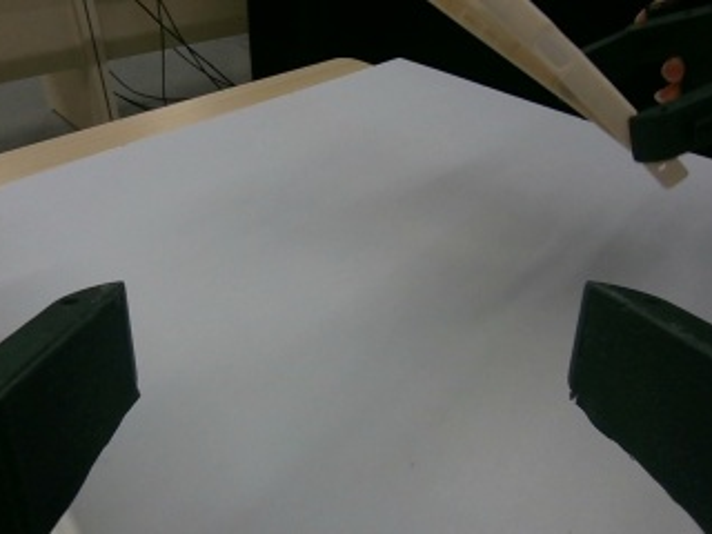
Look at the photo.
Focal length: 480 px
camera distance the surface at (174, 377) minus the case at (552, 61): 3 centimetres
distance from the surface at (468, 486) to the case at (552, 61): 18 centimetres
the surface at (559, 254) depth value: 36 centimetres
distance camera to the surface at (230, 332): 27 centimetres
